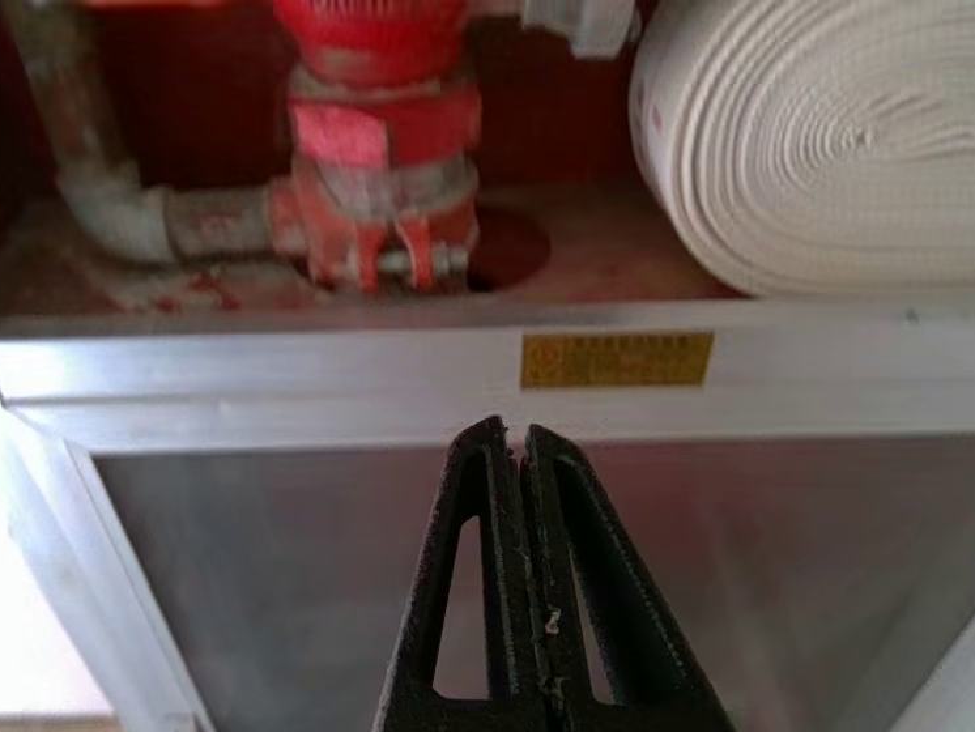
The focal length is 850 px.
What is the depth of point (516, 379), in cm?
43.2
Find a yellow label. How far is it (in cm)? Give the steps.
Location: (617, 358)
Edges: (520, 361), (709, 358)
Apparent span = √((709 - 520)² + (361 - 358)²) = 189 px
Real span ≈ 9.4 cm
Depth = focal length × real span / apparent span = 850 × 9.4 / 189 = 42.3 cm
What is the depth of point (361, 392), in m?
0.439
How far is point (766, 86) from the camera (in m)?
0.372
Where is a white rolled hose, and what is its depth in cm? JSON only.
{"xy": [949, 130], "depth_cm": 38.6}
